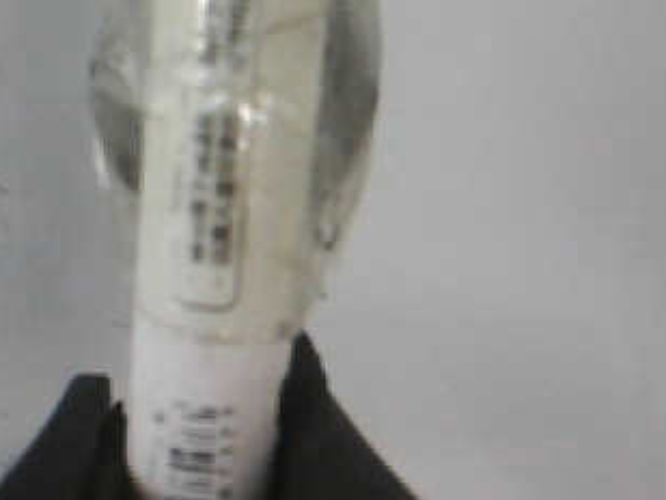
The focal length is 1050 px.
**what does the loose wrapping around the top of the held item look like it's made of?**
clear plastic

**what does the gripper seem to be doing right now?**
It seems to be holding a white cylindrical item between its dark fingers.

**is the camera less than 5 cm away from pixel (317, 496)**
No

**Which is farther out, pixel (447, 373) or the white marker located at (207, 326)?**
Pixel (447, 373)

**how far apart the white marker located at (207, 326) and pixel (317, 496)**
1.8 cm

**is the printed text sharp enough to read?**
no, too blurry

